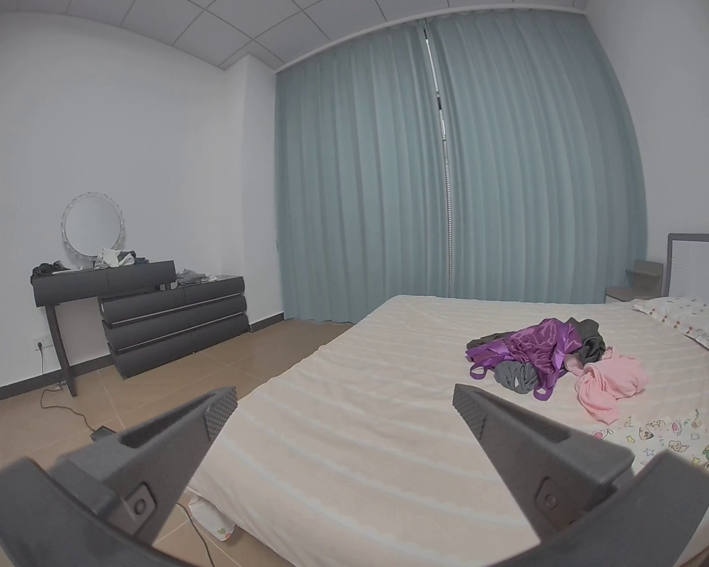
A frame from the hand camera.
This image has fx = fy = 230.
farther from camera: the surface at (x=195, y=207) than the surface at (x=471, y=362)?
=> Yes
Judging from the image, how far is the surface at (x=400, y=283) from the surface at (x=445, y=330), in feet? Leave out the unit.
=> 3.2
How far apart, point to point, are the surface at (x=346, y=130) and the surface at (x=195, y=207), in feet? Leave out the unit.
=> 5.0
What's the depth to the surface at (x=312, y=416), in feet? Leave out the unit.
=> 1.5
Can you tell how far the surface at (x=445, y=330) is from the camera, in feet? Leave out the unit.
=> 3.0
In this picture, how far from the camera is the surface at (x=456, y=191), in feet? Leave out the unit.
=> 5.2
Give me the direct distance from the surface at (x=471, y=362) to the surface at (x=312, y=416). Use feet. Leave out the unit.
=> 1.6
